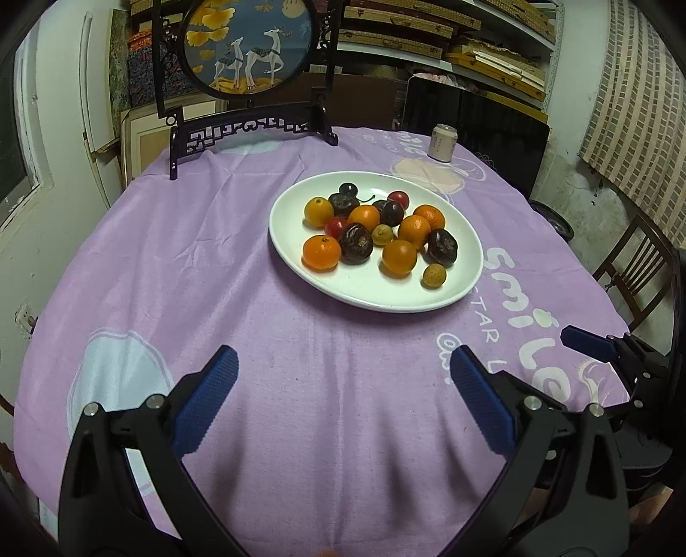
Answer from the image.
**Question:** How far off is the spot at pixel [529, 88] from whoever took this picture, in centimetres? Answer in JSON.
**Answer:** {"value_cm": 97}

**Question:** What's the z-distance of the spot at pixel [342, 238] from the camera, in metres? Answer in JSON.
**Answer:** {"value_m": 0.27}

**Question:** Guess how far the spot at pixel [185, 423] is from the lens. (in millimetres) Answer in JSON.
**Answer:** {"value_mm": 63}

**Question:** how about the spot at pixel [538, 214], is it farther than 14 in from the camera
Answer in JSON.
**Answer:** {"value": true}

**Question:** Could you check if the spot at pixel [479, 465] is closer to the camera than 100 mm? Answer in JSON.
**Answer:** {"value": false}

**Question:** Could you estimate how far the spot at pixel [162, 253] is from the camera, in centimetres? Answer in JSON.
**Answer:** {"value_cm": 27}

